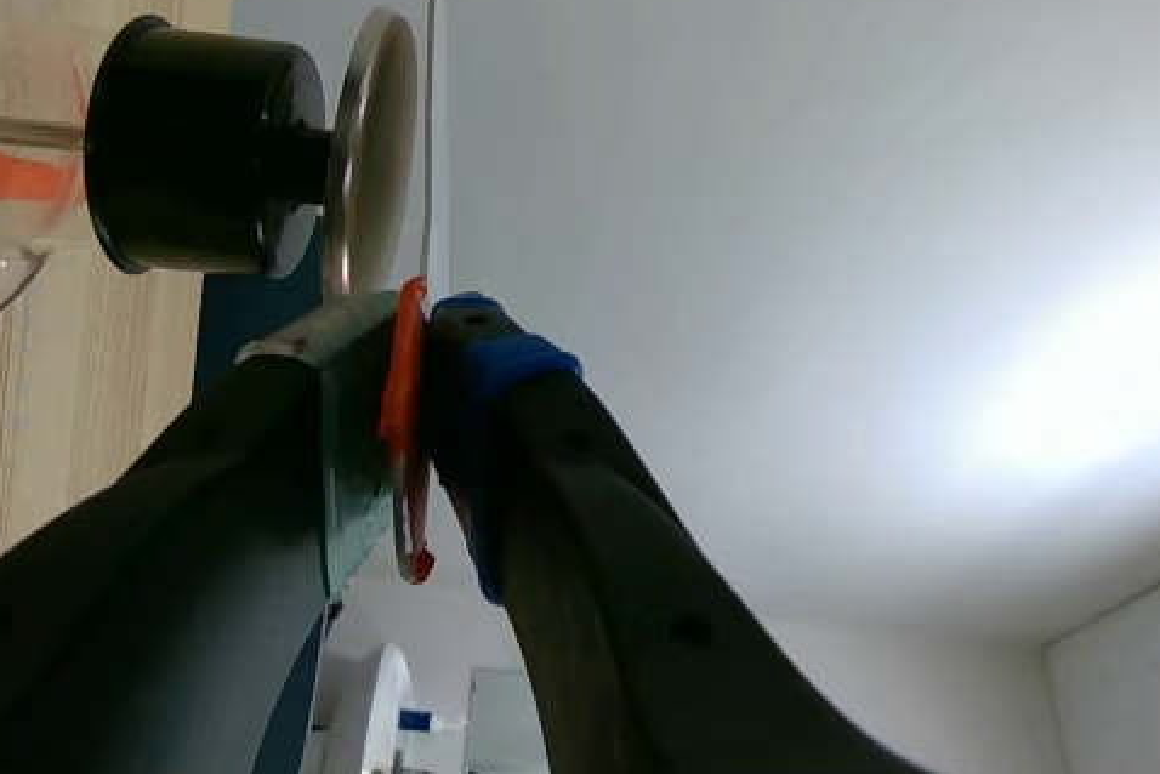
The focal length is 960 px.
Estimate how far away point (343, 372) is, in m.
0.11
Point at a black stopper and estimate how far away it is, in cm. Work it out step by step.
Pixel: (202, 141)
Edge pixels: (85, 141), (328, 149)
Span in pixels = √((328 − 85)² + (149 − 141)²) = 243 px
Real span ≈ 3.4 cm
Depth = focal length × real span ÷ span in pixels = 960 × 3.4 ÷ 243 = 13.4 cm
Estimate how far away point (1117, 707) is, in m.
2.42
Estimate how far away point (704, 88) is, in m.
1.21
